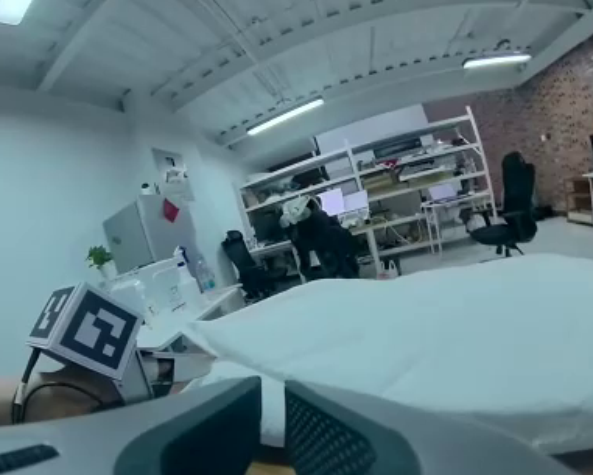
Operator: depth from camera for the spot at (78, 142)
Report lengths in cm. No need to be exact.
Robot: The camera is 142 centimeters from the spot at (78, 142).
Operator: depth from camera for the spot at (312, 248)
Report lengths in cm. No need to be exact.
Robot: The camera is 231 centimeters from the spot at (312, 248).
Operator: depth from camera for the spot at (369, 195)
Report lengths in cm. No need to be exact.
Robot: The camera is 340 centimeters from the spot at (369, 195).
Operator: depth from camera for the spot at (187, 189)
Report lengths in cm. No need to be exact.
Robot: The camera is 240 centimeters from the spot at (187, 189).
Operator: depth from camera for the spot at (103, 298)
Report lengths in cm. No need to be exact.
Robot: The camera is 14 centimeters from the spot at (103, 298).
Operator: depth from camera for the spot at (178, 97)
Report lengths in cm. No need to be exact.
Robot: The camera is 238 centimeters from the spot at (178, 97).
